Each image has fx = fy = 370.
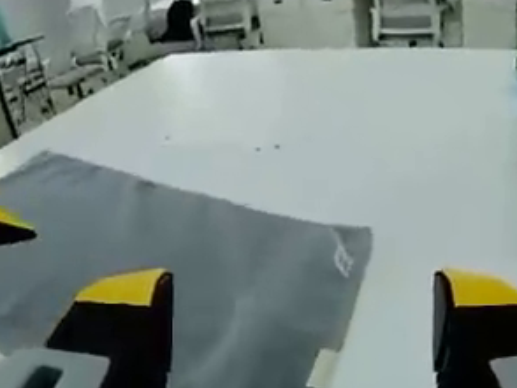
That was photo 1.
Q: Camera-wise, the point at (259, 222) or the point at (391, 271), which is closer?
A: When the point at (259, 222) and the point at (391, 271) are compared by distance to the camera, the closer is the point at (391, 271).
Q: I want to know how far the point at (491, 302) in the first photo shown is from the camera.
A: By my estimate, the point at (491, 302) in the first photo shown is 0.083 m from the camera.
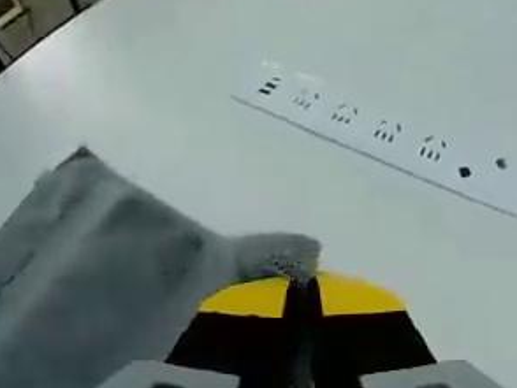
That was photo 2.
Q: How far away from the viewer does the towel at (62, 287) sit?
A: Seen from the camera, the towel at (62, 287) lies at a depth of 0.262 m.
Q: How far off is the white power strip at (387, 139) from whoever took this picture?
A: The distance between the lens and the white power strip at (387, 139) is 0.290 m.
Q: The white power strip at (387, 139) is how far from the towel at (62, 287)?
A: The straight-line distance between the towel at (62, 287) and the white power strip at (387, 139) is 0.289 m.
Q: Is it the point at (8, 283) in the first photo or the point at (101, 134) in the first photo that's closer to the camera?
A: Comparing the point at (8, 283) in the first photo and the point at (101, 134) in the first photo, the smaller distance from the camera belongs to the point at (8, 283) in the first photo.
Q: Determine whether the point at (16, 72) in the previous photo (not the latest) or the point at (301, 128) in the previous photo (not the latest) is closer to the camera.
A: Of the point at (16, 72) in the previous photo (not the latest) and the point at (301, 128) in the previous photo (not the latest), the one in front from the camera's view is the point at (301, 128) in the previous photo (not the latest).
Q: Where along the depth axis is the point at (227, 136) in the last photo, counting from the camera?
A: Looking through the camera, the point at (227, 136) in the last photo is about 0.330 m away.
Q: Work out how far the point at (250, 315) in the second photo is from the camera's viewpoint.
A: From where the picture was taken, the point at (250, 315) in the second photo is about 0.095 m away.
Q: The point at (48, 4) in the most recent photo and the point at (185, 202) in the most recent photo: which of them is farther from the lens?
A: Between the point at (185, 202) in the most recent photo and the point at (48, 4) in the most recent photo, the one that lies farther from the camera is the point at (48, 4) in the most recent photo.
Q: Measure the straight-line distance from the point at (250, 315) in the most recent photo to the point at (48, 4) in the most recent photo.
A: Taking depth into account, the point at (250, 315) in the most recent photo and the point at (48, 4) in the most recent photo are 3.197 m apart.
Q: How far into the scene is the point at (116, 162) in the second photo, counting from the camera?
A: Seen from the camera, the point at (116, 162) in the second photo lies at a depth of 0.340 m.
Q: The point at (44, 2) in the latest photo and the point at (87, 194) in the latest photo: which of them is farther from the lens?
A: Checking the point at (44, 2) in the latest photo against the point at (87, 194) in the latest photo, the farther from the camera turns out to be the point at (44, 2) in the latest photo.
